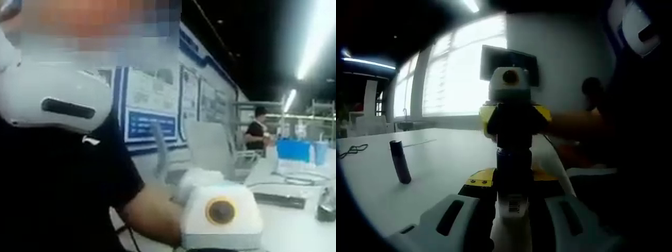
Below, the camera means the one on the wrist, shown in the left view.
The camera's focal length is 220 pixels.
Question: need distance the surface at 268,10 to the surface at 262,94
Answer: ~3.01 metres

Question: need distance the surface at 215,68 to the surface at 167,106
Answer: ~1.99 metres

Question: need distance the surface at 326,104 to the surface at 190,33
Answer: ~3.68 metres

Question: Estimate the camera's range to the surface at 268,10.
Answer: ~2.52 metres

Question: camera distance: the surface at 190,33 less than the surface at 167,106? Answer yes or no.
Answer: No

Question: What distance is the surface at 262,94 from the camera at?
Answer: ~5.22 metres

